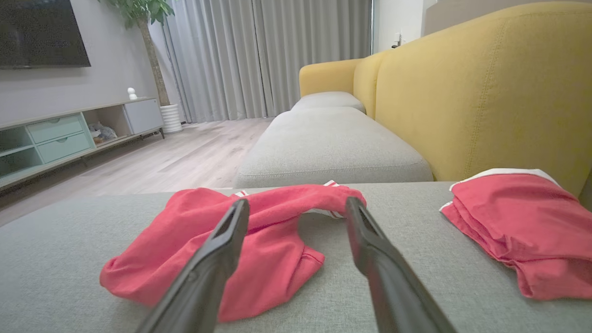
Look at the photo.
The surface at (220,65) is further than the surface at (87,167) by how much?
Roughly 1.526 m.

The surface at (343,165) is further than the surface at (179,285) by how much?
Roughly 0.586 m.

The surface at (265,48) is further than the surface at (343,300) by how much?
Roughly 3.298 m.

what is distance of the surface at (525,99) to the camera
Roughly 0.477 m.

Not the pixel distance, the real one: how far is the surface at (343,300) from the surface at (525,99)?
Roughly 0.562 m.

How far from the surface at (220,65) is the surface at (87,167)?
Roughly 2.275 m.

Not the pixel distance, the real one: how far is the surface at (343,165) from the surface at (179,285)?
Roughly 0.609 m.

